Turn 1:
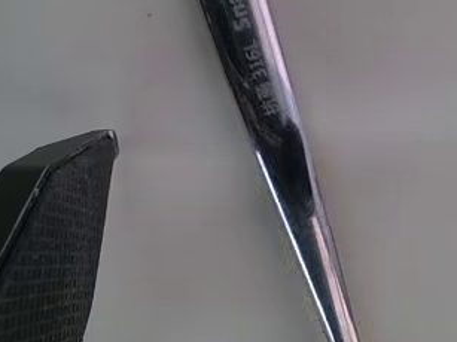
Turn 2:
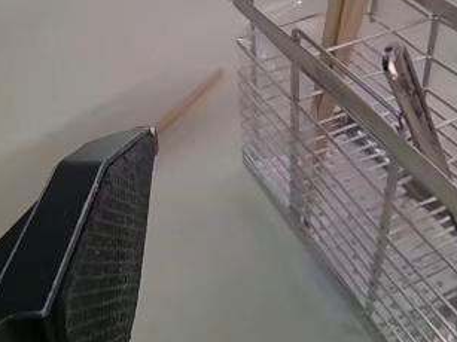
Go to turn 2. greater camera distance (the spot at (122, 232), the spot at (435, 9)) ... the spot at (435, 9)
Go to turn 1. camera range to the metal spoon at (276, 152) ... 117 mm
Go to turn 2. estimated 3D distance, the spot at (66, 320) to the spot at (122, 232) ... 21 mm
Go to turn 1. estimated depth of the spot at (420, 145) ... 124 mm
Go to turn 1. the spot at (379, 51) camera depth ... 118 mm
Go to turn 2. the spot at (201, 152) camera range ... 414 mm
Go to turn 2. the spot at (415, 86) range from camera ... 207 mm
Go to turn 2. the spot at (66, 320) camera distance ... 62 mm
